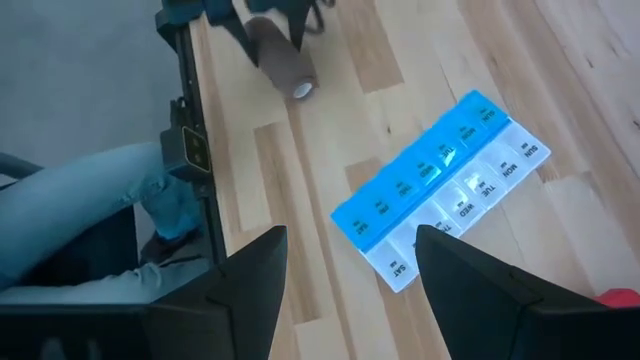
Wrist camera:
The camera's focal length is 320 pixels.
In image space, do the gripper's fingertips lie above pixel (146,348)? yes
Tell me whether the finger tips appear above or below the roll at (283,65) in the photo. below
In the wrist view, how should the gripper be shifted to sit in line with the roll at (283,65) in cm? left 5.2 / up 5.1
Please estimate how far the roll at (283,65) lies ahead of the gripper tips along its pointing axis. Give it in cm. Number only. 27.8
